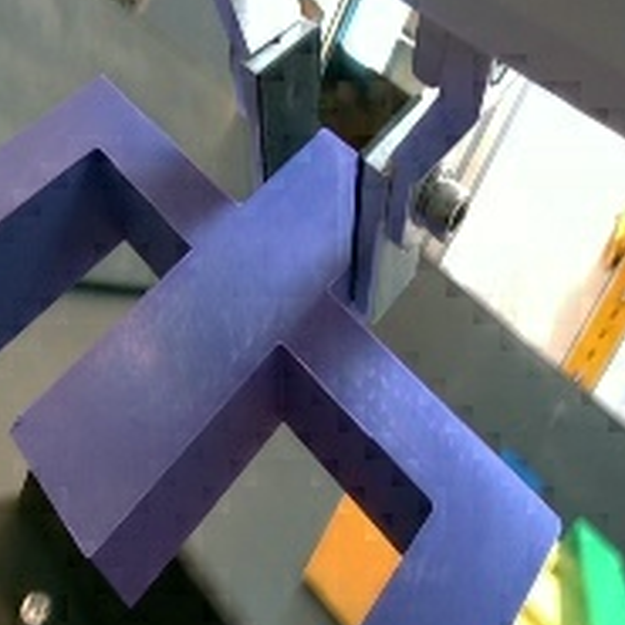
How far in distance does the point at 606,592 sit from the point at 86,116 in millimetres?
362

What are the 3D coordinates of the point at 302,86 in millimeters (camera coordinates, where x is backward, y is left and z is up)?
(-209, 4, 66)

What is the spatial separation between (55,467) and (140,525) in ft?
0.09

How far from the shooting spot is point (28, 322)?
0.22 meters

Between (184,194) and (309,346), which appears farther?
(184,194)

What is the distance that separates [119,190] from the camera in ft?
0.70

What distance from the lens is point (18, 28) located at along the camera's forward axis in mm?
383

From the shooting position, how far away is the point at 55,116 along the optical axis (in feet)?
0.71

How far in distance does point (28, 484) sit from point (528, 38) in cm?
21.6

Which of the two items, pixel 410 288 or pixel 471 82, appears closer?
pixel 471 82

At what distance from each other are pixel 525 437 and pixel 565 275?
0.16m

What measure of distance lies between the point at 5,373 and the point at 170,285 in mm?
163

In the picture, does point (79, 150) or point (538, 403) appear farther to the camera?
point (538, 403)

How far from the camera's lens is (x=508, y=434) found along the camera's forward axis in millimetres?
547

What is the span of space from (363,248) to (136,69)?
0.39 metres

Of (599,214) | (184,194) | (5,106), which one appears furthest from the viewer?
(599,214)

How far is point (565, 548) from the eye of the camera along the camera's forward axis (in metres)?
0.41

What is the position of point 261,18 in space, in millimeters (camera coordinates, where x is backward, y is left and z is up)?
(-194, 18, 80)

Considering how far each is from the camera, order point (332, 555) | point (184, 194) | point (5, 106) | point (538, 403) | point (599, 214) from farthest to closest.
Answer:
1. point (599, 214)
2. point (538, 403)
3. point (5, 106)
4. point (332, 555)
5. point (184, 194)

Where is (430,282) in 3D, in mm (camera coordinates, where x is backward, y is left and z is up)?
(-595, -132, 25)

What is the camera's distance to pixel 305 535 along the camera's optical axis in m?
0.34

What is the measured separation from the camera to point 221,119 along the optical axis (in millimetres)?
626

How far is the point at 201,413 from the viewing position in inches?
6.19
